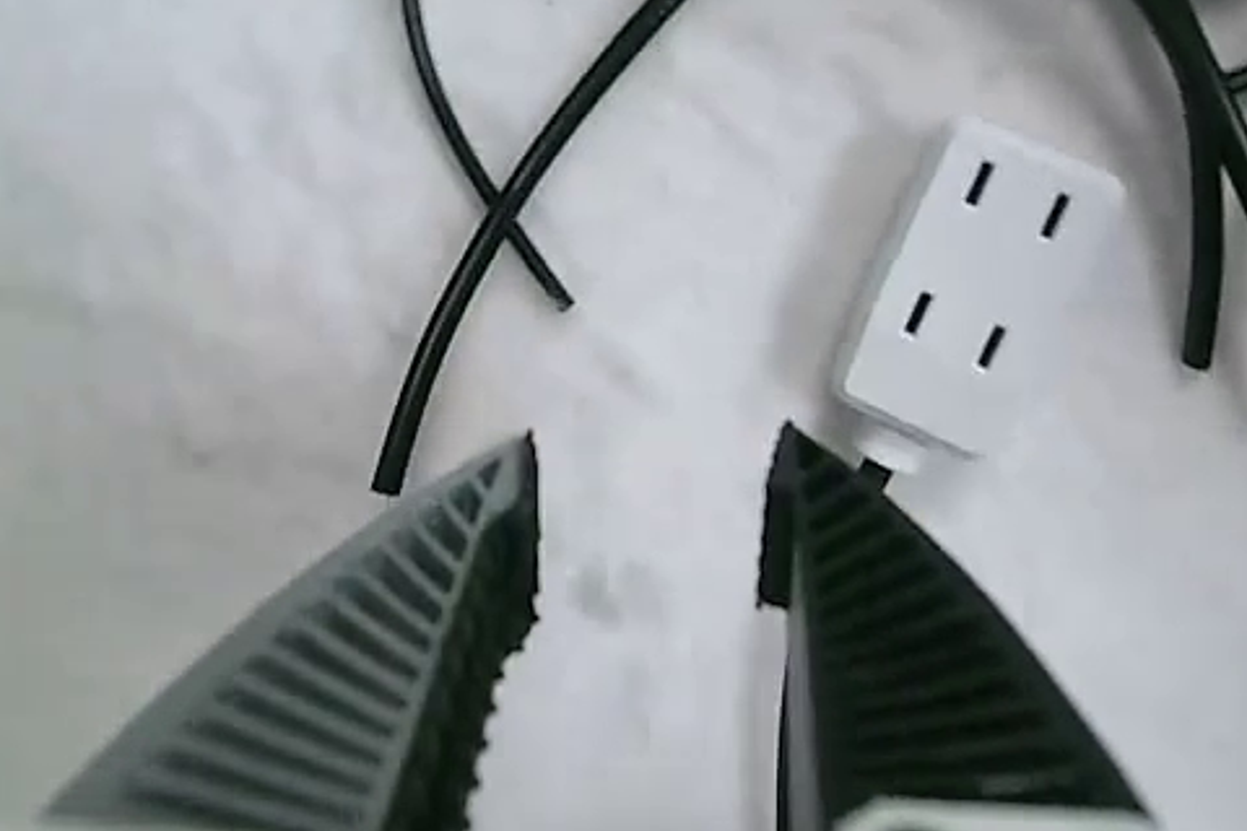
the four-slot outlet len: 51 millimeters
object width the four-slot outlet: 31 millimeters
